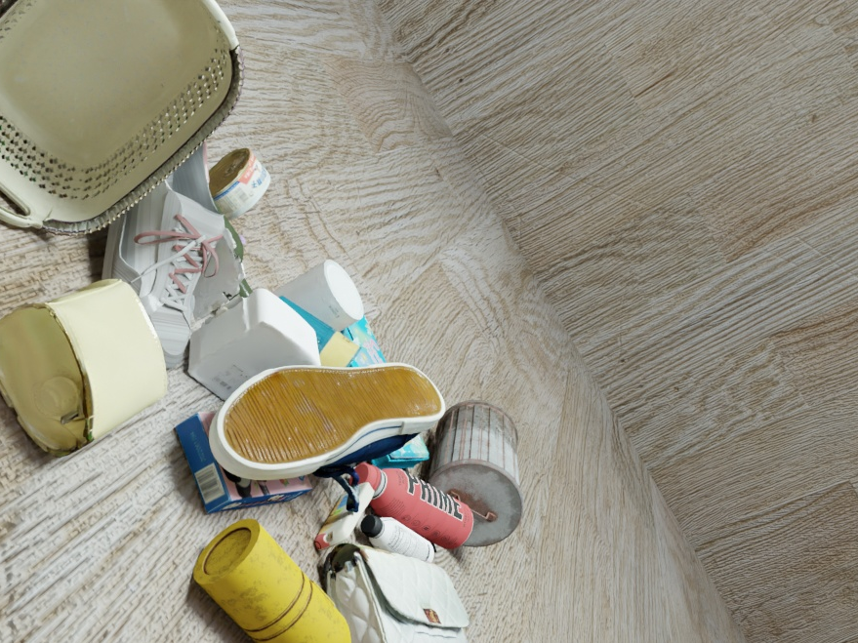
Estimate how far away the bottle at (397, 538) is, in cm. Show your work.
Edges: (360, 526), (434, 547)
Actual size across the line of sight ≈ 9.0 cm
Size in the image = √((434 − 360)² + (547 − 526)²) = 77 px
Focal length ≈ 900 px
Distance from the camera = focal length × actual size / size in the image = 900 × 9.0 / 77 = 105.2 cm
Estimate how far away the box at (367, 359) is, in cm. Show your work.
Edges: (341, 330), (407, 469)
Actual size across the line of sight ≈ 20.0 cm
Size in the image = √((407 − 341)² + (469 − 330)²) = 154 px
Distance from the camera = focal length × actual size / size in the image = 900 × 20.0 / 154 = 116.9 cm
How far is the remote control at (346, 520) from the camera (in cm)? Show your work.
Edges: (364, 482), (320, 552)
Actual size across the line of sight ≈ 8.9 cm
Size in the image = √((364 − 320)² + (552 − 482)²) = 83 px
Distance from the camera = focal length × actual size / size in the image = 900 × 8.9 / 83 = 96.5 cm
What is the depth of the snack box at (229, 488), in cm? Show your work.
Edges: (175, 429), (311, 489)
Actual size across the line of sight ≈ 14.3 cm
Size in the image = √((311 − 175)² + (489 − 429)²) = 149 px
Distance from the camera = focal length × actual size / size in the image = 900 × 14.3 / 149 = 86.4 cm
